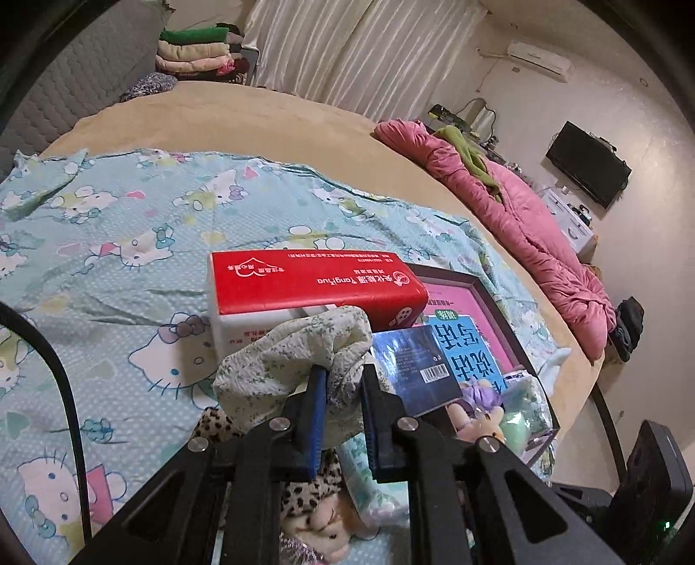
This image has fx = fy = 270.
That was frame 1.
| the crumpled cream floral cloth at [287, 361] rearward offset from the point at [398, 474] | 0.047m |
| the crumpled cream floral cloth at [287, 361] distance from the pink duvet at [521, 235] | 0.910m |
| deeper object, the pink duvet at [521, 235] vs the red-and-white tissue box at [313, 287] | the pink duvet |
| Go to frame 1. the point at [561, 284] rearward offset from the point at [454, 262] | 0.140m |
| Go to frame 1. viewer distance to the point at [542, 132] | 1.665m |
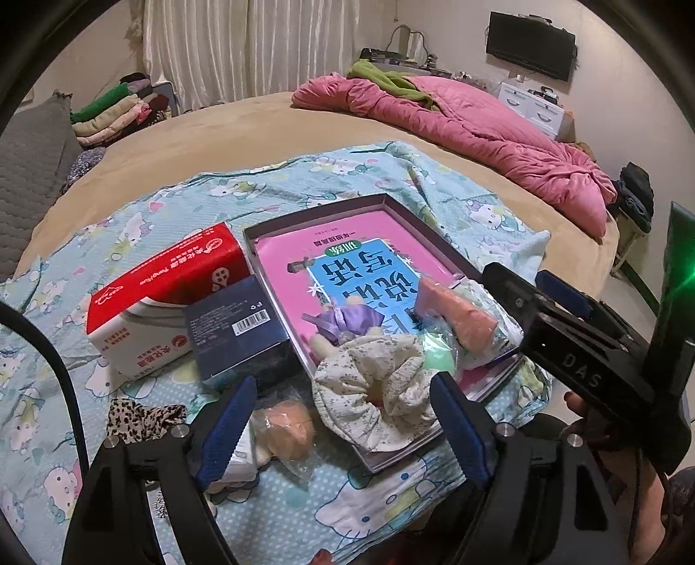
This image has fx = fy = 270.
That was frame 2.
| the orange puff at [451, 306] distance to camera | 0.226m |
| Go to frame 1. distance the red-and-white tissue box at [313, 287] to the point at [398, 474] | 0.140m |
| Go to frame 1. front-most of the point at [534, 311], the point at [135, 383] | the point at [135, 383] |
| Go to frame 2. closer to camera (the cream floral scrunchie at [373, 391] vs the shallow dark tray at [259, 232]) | the cream floral scrunchie |
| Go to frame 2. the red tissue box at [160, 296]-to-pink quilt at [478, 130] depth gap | 0.414m |
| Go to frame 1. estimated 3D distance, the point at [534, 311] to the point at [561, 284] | 0.284m |
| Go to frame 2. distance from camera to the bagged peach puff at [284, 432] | 0.164m |
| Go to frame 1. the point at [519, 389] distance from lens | 0.272m |
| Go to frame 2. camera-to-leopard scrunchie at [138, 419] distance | 0.169m |
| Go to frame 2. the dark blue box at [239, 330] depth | 0.190m |
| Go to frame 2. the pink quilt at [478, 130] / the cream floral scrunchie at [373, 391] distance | 0.810m |
